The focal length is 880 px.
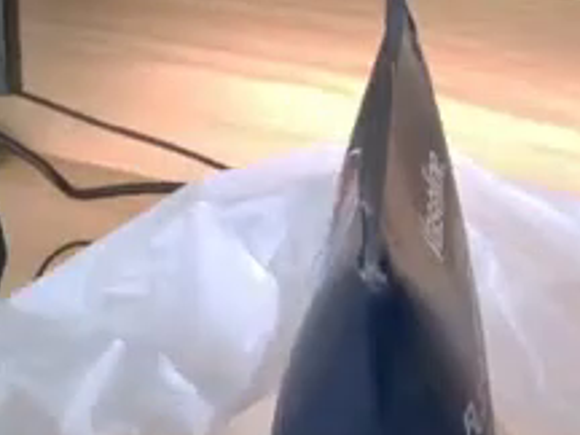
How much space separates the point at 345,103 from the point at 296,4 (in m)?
0.06

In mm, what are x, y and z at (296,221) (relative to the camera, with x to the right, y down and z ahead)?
(2, 1, 217)

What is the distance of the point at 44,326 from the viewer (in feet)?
0.62

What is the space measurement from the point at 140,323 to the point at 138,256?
0.090 ft

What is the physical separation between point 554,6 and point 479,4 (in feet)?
0.12

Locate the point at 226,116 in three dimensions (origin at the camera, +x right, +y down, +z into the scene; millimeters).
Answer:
(-37, -57, 516)

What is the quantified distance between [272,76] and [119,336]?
0.32m

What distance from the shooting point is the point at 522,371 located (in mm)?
252

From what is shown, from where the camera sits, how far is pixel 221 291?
7.89 inches

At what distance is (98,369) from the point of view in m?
0.18

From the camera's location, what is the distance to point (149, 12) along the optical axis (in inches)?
19.82

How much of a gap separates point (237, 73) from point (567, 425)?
296 millimetres

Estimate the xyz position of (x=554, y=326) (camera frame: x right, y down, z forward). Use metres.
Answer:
(0.073, 0.030, 0.243)

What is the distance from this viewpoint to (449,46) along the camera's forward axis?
0.44 metres

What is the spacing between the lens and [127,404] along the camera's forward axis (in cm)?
17.9

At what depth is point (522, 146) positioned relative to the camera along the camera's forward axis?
1.484ft

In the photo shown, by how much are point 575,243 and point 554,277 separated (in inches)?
0.43

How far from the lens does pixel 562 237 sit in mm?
238
